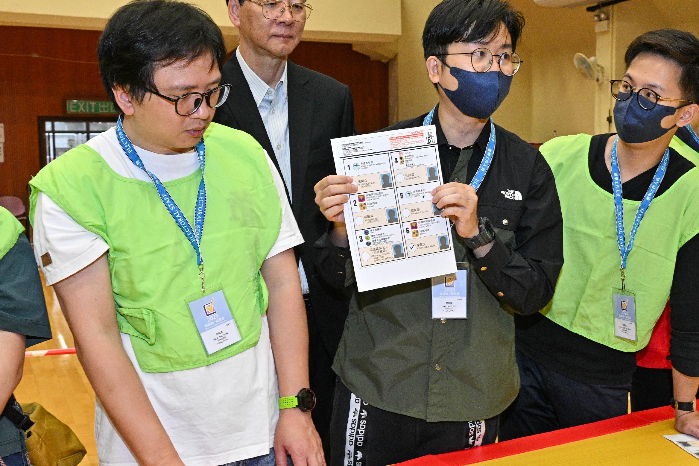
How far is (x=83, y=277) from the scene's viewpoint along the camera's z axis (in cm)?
139

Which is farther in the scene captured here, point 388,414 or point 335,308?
point 335,308

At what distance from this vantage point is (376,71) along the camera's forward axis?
448 inches

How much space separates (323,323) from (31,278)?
933 mm

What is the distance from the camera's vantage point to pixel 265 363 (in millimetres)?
1570

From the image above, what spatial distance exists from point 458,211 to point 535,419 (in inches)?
32.5

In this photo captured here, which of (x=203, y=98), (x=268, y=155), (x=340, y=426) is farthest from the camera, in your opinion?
(x=268, y=155)

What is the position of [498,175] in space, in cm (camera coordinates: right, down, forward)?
(34, -13, 169)

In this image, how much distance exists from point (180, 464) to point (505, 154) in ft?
3.14

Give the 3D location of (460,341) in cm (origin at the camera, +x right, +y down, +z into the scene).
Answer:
(25, 24, 163)

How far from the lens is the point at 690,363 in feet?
5.61

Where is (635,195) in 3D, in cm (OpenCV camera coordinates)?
(73, -10, 184)

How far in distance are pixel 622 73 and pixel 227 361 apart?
773cm

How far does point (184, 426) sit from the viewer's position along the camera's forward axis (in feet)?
4.88

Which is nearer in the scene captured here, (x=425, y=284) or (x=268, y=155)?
(x=425, y=284)

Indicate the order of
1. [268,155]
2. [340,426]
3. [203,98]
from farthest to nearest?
[268,155] → [340,426] → [203,98]

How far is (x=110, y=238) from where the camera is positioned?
4.64 feet

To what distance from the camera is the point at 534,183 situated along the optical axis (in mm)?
1713

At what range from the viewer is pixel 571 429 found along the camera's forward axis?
1759 millimetres

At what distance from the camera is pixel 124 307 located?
57.2 inches

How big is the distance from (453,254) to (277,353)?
0.43m

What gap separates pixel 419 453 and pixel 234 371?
0.47 metres
